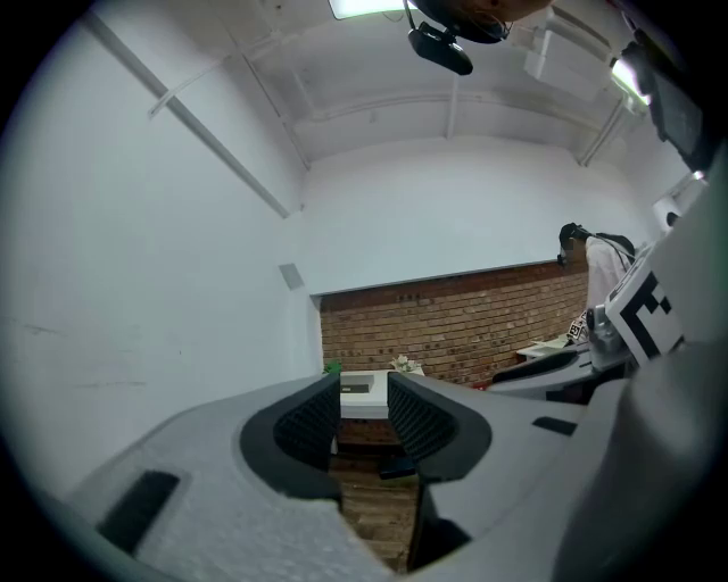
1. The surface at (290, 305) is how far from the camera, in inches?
approximately 53.1 in
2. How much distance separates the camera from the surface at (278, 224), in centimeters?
approximately 131.4 cm
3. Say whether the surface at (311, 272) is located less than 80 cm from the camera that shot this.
no
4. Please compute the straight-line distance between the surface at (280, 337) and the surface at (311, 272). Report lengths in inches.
approximately 23.1 in
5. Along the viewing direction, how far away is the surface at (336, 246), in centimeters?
approximately 143.3 cm
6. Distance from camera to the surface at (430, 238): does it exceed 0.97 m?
yes
